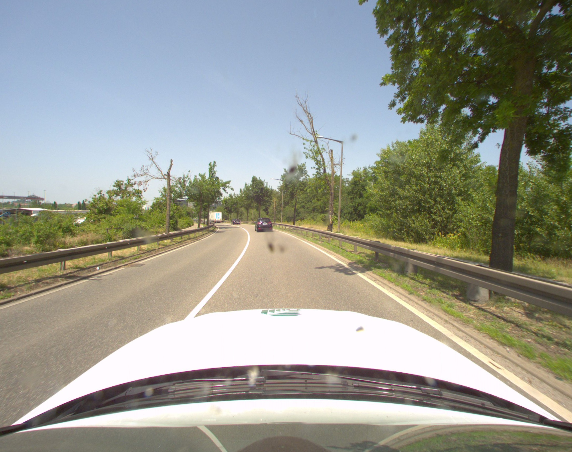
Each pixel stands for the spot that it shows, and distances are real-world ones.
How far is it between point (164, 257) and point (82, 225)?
8.86 meters

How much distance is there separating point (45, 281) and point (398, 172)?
17184 millimetres

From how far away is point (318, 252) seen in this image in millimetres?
10878

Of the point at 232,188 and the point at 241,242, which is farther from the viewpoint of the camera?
the point at 232,188

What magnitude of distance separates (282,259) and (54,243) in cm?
1016

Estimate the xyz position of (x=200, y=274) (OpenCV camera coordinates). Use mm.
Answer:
(-2435, 1363, 6890)

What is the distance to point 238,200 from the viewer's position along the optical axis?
237 feet

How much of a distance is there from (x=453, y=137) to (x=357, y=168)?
122 ft

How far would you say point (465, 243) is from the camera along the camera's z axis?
12.3 metres

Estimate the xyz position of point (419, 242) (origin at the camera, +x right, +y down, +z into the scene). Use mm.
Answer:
(7898, 951, 14794)

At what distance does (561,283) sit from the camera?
233 inches

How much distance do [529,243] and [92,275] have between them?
15189 mm

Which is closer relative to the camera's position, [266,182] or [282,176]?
[282,176]

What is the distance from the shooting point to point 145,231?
63.3 feet

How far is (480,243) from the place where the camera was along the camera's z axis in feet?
36.9

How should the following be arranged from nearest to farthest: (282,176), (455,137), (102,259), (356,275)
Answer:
(455,137), (356,275), (102,259), (282,176)

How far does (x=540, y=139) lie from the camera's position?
565 centimetres

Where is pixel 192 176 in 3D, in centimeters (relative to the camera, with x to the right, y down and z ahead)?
(-963, -505, 2429)

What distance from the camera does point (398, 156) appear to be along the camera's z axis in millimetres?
15619

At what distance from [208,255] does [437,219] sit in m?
12.1

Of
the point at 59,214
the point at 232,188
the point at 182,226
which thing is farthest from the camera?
the point at 232,188

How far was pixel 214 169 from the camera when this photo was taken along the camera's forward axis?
36971 millimetres

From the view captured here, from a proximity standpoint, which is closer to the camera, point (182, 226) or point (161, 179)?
point (161, 179)
